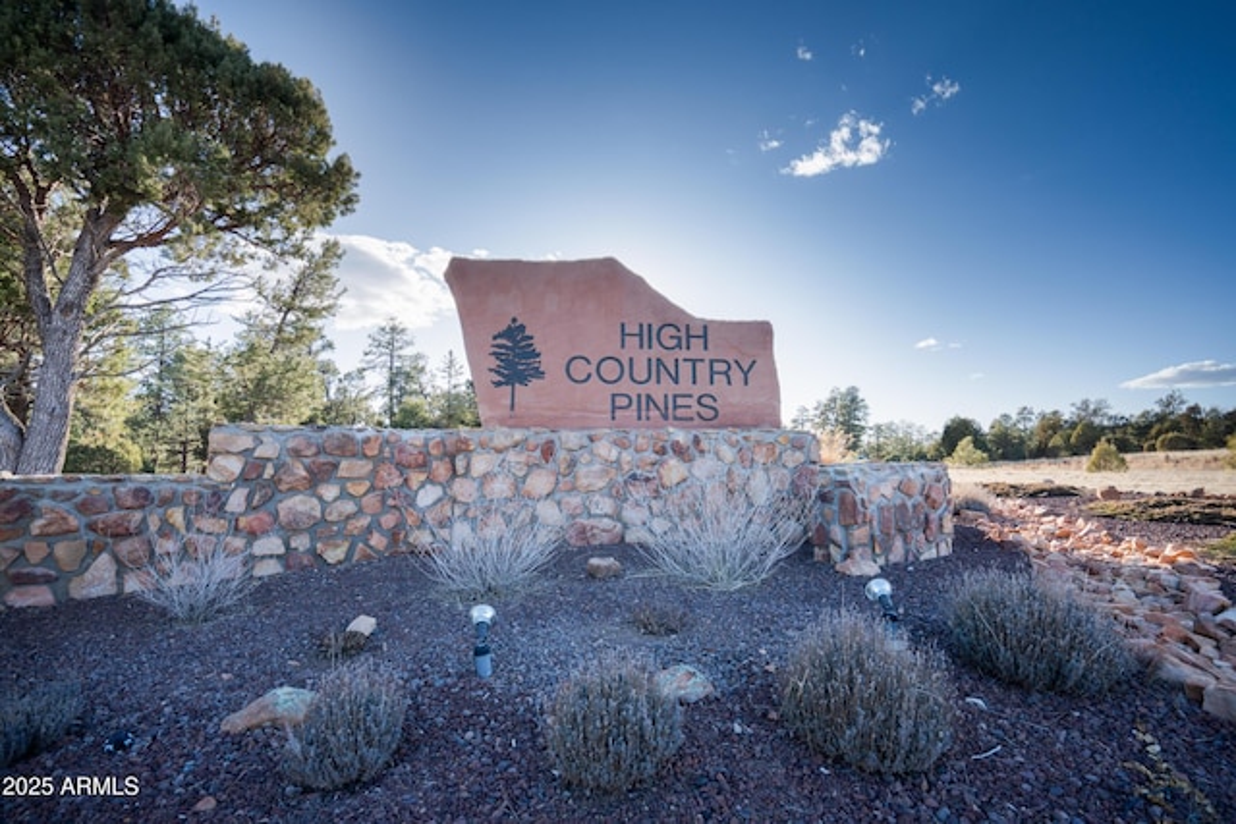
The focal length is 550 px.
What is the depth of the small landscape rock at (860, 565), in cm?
447.3
